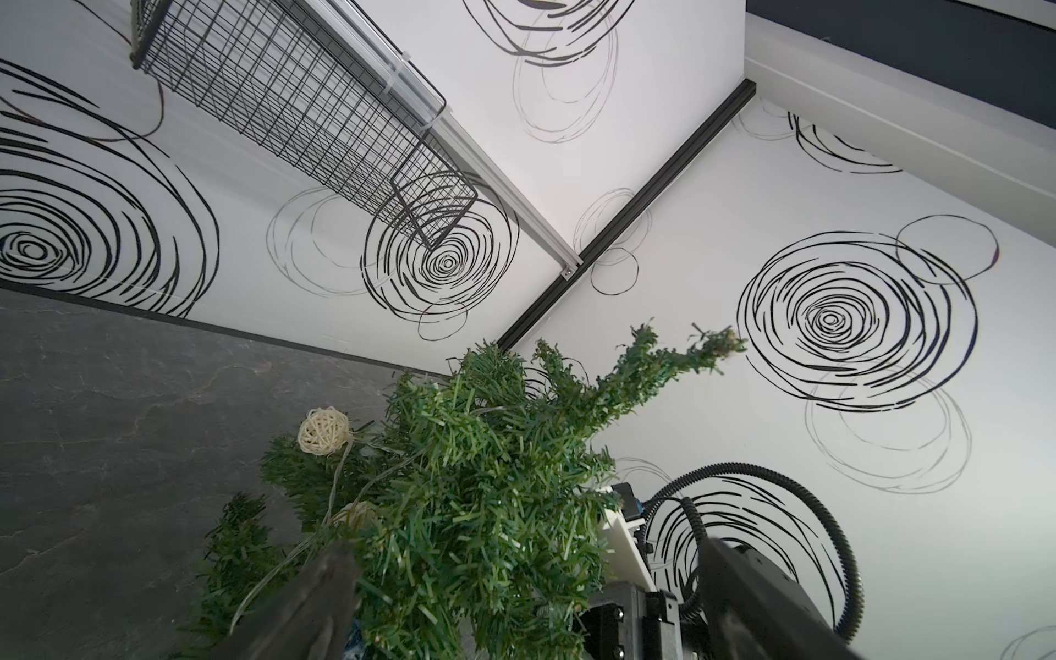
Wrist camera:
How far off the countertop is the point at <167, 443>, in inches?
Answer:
0.0 inches.
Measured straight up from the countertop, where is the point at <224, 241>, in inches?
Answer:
4.1 inches.
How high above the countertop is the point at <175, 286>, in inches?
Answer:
0.8 inches.
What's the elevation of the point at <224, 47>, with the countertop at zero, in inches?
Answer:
12.2 inches.
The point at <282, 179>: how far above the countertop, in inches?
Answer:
8.5 inches.
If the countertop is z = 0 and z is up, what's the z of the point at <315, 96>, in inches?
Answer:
12.9 inches.
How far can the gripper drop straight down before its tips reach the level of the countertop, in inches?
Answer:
14.3 inches.
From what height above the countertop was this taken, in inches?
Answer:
16.6 inches.
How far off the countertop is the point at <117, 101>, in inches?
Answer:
8.0 inches.
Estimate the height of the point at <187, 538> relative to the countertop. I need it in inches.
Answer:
0.0 inches.
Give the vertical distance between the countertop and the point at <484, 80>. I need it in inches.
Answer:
19.2 inches.
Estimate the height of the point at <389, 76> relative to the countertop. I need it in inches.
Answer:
15.8 inches.
